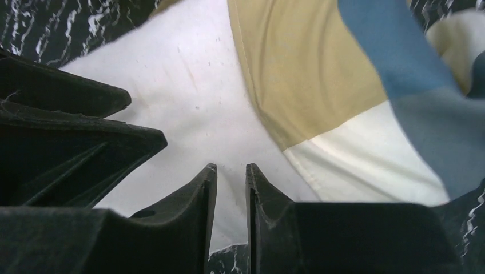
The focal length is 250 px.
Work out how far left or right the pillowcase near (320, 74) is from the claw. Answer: right: 6.8 centimetres
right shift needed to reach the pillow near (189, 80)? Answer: no
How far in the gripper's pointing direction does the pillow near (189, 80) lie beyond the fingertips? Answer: about 9.8 centimetres
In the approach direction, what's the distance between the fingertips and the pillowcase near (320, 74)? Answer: about 7.6 centimetres
